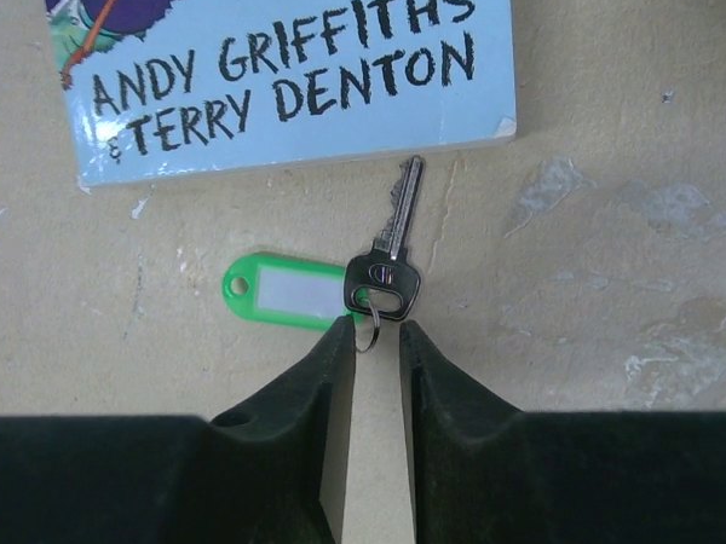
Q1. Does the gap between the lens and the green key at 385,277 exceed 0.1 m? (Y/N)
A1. Y.

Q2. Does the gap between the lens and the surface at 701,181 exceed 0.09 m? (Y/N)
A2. Y.

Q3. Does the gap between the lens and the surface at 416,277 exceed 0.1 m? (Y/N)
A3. Y.

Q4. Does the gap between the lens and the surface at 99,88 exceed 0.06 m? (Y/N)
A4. Y.

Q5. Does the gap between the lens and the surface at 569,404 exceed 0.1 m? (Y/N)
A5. Y.

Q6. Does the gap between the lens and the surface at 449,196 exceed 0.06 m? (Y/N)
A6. Y.

